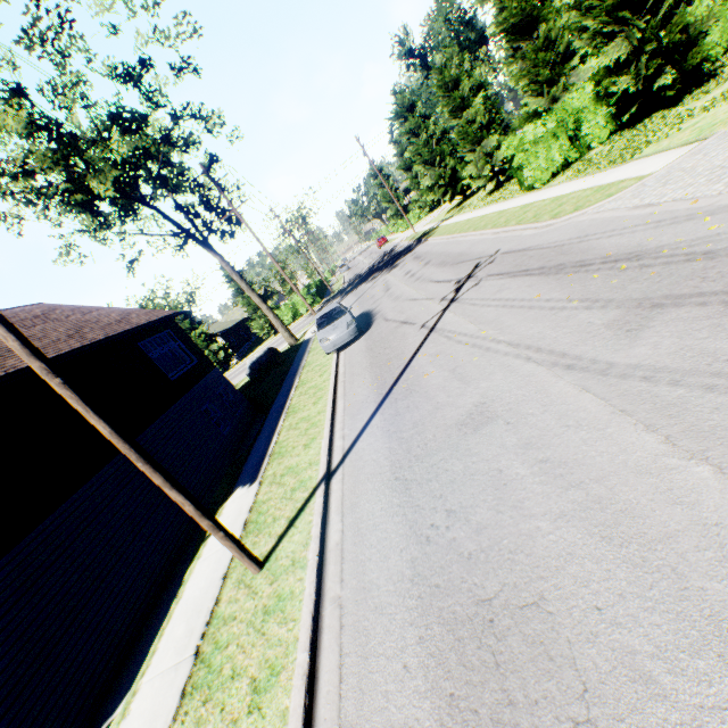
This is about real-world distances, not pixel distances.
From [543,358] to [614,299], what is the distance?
5.30ft

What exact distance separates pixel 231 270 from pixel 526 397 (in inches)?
991

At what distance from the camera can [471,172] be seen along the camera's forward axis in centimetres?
2778

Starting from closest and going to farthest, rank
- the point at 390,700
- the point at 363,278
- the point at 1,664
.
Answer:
1. the point at 390,700
2. the point at 1,664
3. the point at 363,278

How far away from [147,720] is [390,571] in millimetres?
3791

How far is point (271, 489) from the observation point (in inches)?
324

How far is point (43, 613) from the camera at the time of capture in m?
7.57

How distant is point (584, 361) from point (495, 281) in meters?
5.95

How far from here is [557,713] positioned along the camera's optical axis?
2.50m

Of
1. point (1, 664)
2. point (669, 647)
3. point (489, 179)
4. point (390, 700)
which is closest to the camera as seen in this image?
point (669, 647)

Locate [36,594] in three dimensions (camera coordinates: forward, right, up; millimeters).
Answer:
(7660, -6882, -4847)

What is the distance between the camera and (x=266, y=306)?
2734cm

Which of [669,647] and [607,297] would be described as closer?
[669,647]

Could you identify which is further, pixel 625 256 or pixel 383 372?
pixel 383 372

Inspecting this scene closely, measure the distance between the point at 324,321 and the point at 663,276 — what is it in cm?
1278

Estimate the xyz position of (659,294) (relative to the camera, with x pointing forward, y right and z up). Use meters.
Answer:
(5.55, 4.50, 1.07)

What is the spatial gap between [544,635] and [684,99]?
21.3 meters

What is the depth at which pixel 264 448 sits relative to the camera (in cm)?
1104

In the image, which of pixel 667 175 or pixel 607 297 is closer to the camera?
pixel 607 297

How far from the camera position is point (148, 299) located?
202ft

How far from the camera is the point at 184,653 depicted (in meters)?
5.37

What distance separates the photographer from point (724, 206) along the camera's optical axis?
21.0ft

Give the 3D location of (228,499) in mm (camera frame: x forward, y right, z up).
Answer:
(9406, -3513, -3513)
